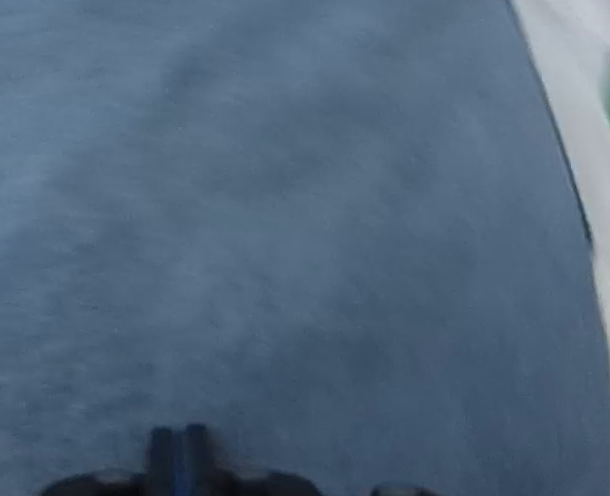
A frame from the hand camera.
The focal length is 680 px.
point column 496, row 326 depth value: 189 millimeters
point column 363, row 347 camera depth: 171 millimeters
lens-to-point column 570, row 441 distance: 194 millimeters
point column 570, row 441 to point column 437, row 470 straight line: 52 millimeters
which nearer point column 437, row 470 vs point column 25, row 297: point column 25, row 297
